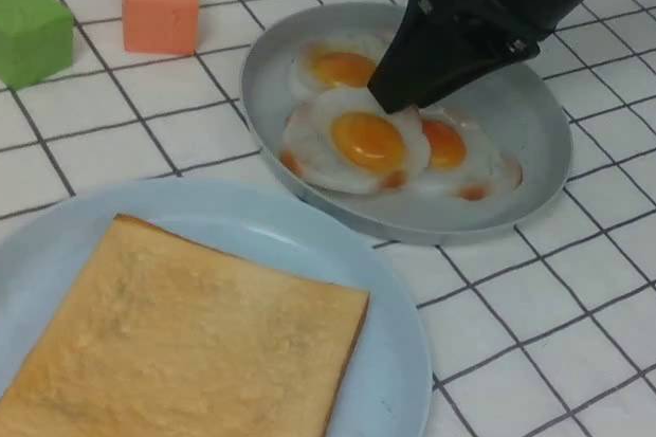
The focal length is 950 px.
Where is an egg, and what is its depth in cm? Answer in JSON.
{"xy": [354, 147], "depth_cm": 54.0}
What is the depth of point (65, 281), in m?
0.419
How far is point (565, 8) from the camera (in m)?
0.481
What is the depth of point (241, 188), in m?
0.470
